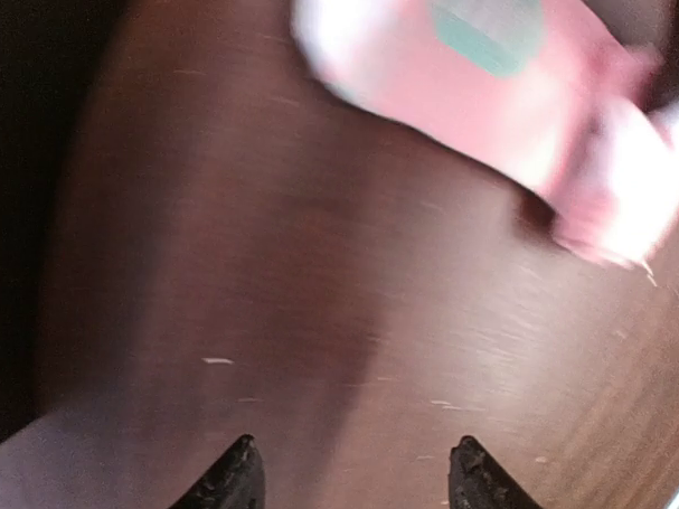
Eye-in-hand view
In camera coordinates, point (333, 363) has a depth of 14.5 centimeters.
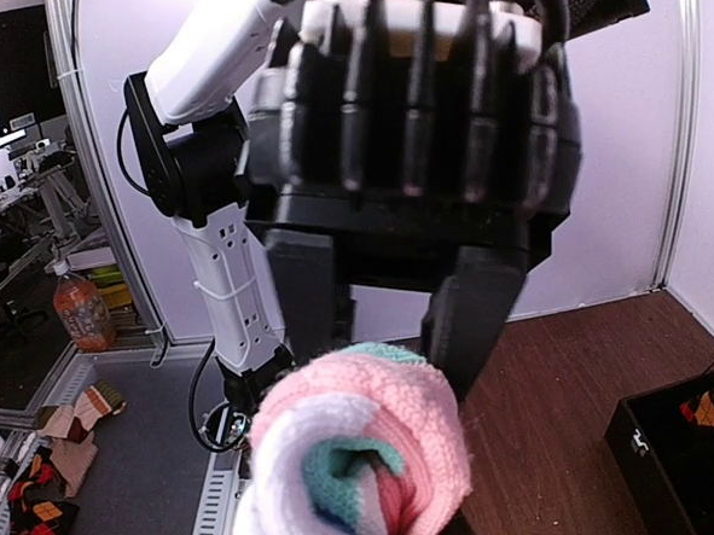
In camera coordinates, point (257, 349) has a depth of 44.0 centimeters.
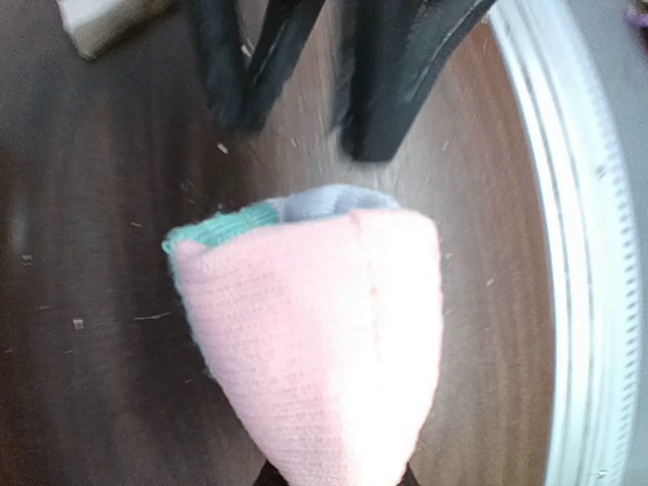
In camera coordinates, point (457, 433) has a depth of 17.9 centimeters.
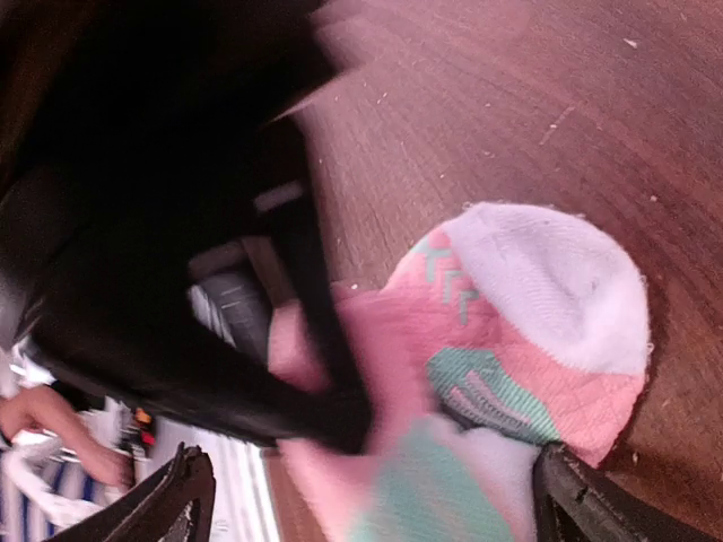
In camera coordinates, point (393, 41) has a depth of 20.9 centimeters.
